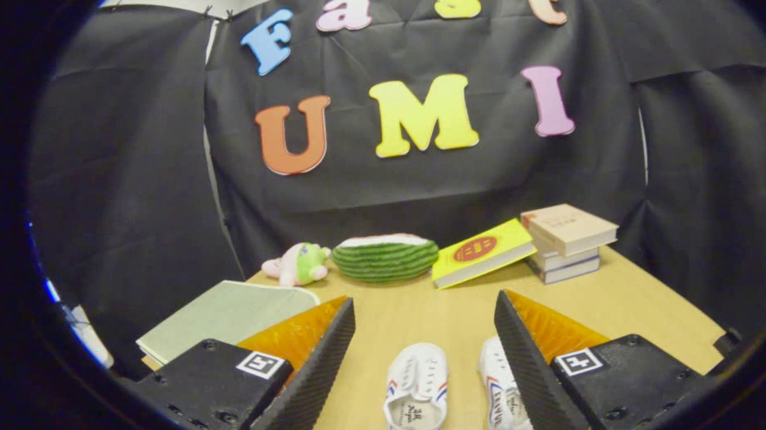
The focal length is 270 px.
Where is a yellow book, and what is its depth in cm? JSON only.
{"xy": [482, 251], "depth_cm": 65.6}
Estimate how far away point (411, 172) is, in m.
0.937
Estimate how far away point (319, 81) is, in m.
0.910
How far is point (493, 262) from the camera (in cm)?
60.4
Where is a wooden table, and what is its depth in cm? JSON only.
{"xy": [627, 302], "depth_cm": 37.0}
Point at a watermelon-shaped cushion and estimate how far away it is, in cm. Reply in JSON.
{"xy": [385, 257], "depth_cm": 65.6}
